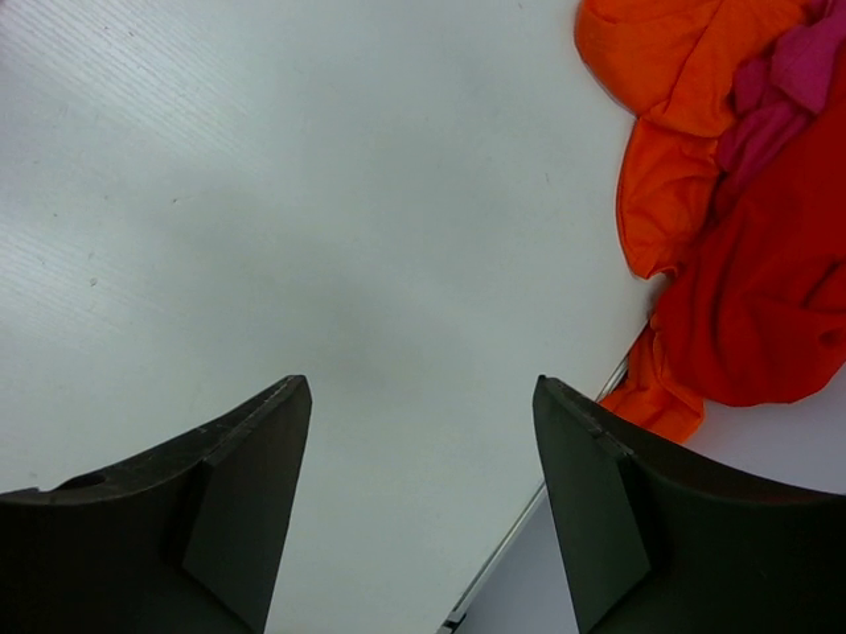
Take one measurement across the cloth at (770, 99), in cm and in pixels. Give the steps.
Real size: about 6.9 cm
Endpoints: (738, 70), (803, 130)
Size in the image = sqrt((803 - 738)^2 + (130 - 70)^2) = 88 px
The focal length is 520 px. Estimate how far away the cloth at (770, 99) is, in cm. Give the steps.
Depth = focal length * real size / size in the image = 520 * 6.9 / 88 = 40.8 cm
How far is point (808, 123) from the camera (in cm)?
37.8
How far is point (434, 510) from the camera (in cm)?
45.0
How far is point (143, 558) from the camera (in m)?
0.065
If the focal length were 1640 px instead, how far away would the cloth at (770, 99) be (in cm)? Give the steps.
Depth = focal length * real size / size in the image = 1640 * 6.9 / 88 = 128.6 cm
